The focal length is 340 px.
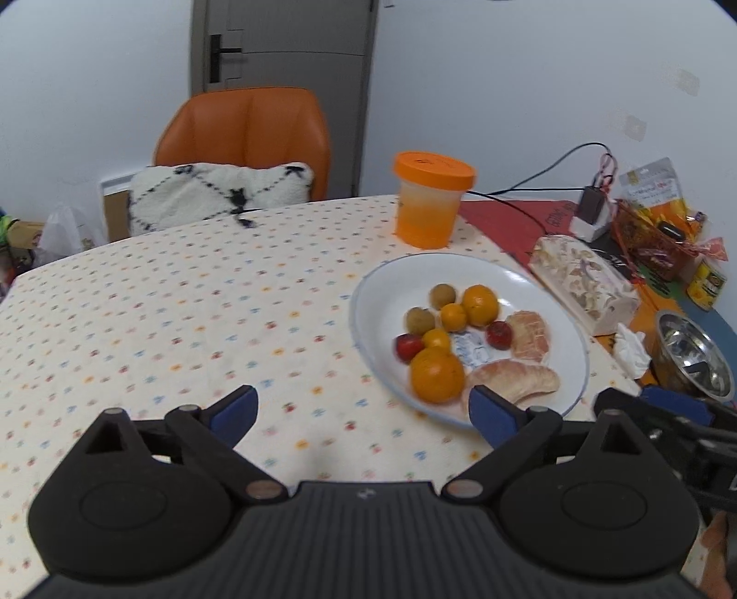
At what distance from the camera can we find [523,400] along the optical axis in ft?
0.765

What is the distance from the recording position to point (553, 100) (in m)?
0.704

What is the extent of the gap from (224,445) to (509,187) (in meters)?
1.078

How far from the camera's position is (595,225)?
0.534 meters

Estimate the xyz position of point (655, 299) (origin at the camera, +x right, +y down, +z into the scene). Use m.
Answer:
(0.479, -0.014, 0.417)

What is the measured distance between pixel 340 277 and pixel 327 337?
90 mm

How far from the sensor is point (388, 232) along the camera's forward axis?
0.450 meters

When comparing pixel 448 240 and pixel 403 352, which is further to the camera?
pixel 448 240

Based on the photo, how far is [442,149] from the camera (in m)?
1.188

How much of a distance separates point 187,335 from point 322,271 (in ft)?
0.517

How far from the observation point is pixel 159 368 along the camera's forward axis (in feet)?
0.799

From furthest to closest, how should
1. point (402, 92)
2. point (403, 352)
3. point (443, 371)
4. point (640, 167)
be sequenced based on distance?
point (402, 92)
point (640, 167)
point (403, 352)
point (443, 371)

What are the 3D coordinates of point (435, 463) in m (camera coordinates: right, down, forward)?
(0.047, 0.104, 0.210)

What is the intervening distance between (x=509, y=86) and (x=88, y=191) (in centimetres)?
178.0

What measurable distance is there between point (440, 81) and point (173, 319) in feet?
4.103

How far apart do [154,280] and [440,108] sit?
1193mm

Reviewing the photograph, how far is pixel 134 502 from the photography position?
0.152 feet

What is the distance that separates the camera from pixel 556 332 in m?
0.283

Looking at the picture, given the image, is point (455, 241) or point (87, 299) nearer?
point (87, 299)

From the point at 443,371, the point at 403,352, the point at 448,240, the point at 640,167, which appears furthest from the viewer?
the point at 640,167

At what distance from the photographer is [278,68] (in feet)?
4.125

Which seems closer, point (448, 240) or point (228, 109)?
point (448, 240)

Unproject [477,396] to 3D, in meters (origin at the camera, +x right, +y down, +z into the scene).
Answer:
(0.046, 0.036, 0.131)
